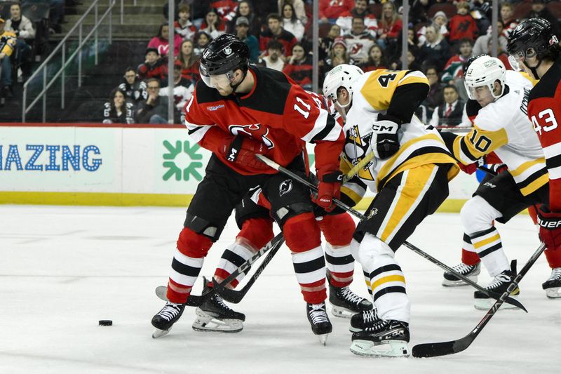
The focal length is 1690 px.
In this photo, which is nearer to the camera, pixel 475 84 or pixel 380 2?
pixel 475 84

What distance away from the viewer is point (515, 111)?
24.0ft

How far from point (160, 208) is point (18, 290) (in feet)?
26.2

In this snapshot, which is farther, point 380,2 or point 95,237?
point 380,2

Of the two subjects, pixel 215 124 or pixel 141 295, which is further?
pixel 141 295

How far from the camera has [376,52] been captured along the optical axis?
1584 centimetres

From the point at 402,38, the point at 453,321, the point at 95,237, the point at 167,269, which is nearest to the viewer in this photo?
the point at 453,321

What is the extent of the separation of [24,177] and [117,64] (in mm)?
1452

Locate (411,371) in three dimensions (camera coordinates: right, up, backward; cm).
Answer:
(41, -58, -532)

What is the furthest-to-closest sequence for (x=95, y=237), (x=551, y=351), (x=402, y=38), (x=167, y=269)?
1. (x=402, y=38)
2. (x=95, y=237)
3. (x=167, y=269)
4. (x=551, y=351)

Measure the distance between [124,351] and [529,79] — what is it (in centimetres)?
278

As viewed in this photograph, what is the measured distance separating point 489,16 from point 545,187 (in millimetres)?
8002

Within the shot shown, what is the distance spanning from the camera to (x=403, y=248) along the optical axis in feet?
36.5

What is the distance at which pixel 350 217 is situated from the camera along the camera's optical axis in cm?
713

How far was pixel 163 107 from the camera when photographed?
16.4 metres

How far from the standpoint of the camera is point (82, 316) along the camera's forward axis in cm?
707

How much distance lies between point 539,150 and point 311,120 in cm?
184

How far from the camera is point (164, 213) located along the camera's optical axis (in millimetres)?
15328

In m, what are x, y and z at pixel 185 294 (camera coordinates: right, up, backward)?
(-0.37, -0.41, -6.54)

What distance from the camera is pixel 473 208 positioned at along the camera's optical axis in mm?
7980

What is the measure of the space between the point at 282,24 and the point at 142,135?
69.4 inches

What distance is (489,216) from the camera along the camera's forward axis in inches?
312

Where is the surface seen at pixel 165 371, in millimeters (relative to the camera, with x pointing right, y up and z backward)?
(-363, -580, -5328)
